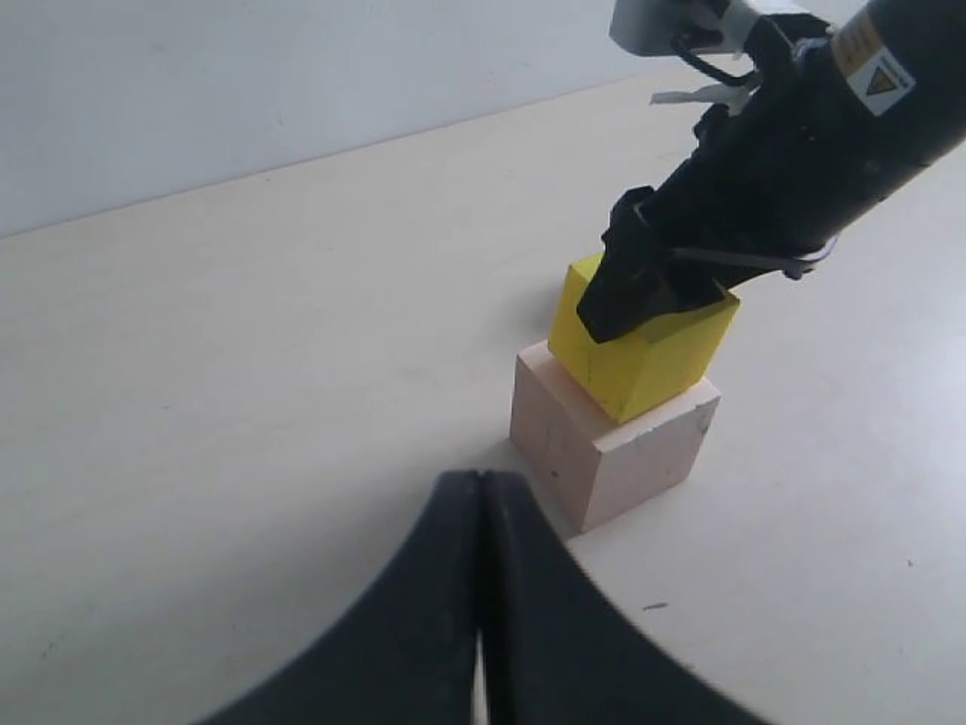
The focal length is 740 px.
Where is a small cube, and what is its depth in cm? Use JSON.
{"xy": [606, 467], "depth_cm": 38.0}
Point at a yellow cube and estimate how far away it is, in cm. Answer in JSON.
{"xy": [631, 373], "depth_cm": 34.3}
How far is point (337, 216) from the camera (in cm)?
62.0
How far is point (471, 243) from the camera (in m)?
0.603
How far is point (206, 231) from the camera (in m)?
0.599
